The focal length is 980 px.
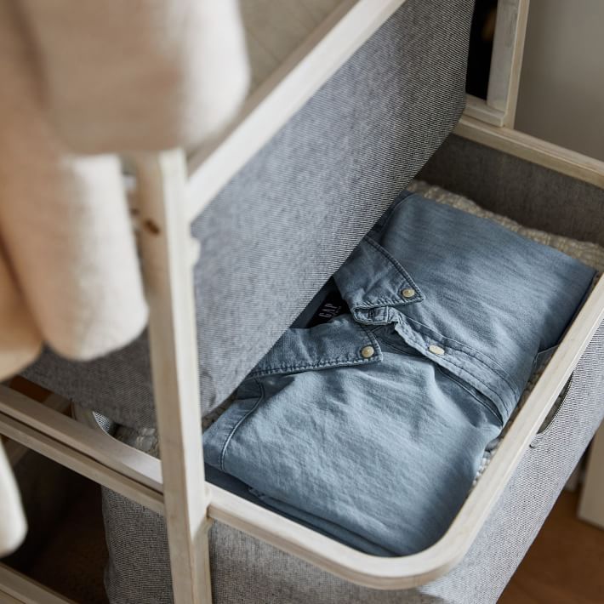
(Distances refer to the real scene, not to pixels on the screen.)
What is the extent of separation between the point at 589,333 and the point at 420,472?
22 centimetres

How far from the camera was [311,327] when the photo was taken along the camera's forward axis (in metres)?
0.98

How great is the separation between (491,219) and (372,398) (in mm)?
319

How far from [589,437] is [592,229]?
0.78 feet

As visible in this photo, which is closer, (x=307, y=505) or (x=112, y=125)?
(x=112, y=125)

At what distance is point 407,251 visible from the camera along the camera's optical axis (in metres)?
1.03

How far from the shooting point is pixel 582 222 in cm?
111

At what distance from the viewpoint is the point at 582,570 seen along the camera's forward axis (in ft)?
4.41

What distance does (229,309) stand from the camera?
68 cm

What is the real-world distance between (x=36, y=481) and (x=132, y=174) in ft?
2.30

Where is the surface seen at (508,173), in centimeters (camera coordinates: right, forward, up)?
(24, 113, 15)

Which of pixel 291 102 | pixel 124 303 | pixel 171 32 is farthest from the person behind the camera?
pixel 291 102

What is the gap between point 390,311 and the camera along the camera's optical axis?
956 mm

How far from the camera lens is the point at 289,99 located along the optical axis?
650 mm

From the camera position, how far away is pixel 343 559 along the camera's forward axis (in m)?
0.75

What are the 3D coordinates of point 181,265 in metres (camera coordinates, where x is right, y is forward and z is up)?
(-0.07, 0.57, 0.02)

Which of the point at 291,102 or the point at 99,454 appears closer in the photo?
the point at 291,102

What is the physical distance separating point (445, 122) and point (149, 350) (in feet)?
1.47

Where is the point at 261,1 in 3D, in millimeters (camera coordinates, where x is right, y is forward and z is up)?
(-30, 717, 220)

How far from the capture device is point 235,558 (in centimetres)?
83

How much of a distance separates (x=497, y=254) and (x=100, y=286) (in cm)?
62

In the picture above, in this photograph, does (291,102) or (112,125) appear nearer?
(112,125)

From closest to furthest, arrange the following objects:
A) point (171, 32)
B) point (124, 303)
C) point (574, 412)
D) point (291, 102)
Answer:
point (171, 32) → point (124, 303) → point (291, 102) → point (574, 412)
